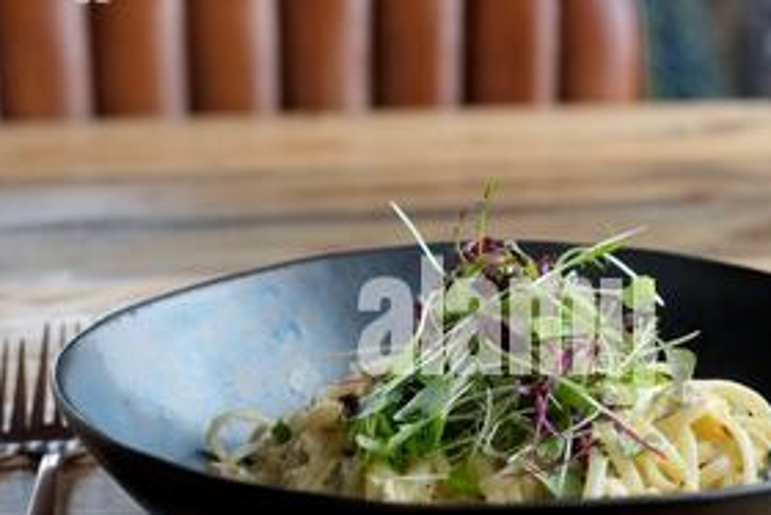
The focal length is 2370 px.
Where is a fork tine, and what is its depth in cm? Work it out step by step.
Position in the image: (39, 384)
Opposite edges: (37, 428), (45, 326)
Apparent size = √((45 − 37)² + (428 − 326)²) = 102 px
Actual size ≈ 3.4 cm
Distance from the camera = focal length × actual size ÷ apparent size = 2370 × 3.4 ÷ 102 = 79.0 cm
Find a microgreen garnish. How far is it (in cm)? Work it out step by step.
Position in the image: (532, 378)
Opposite edges: (351, 425), (653, 320)
Apparent size = √((653 − 351)² + (425 − 320)²) = 320 px
Actual size ≈ 9.1 cm
Distance from the camera = focal length × actual size ÷ apparent size = 2370 × 9.1 ÷ 320 = 67.4 cm
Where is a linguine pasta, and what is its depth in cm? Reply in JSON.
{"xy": [521, 397], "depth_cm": 66.4}
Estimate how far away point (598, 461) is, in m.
0.650
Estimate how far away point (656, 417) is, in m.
0.677
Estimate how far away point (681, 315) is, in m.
0.795
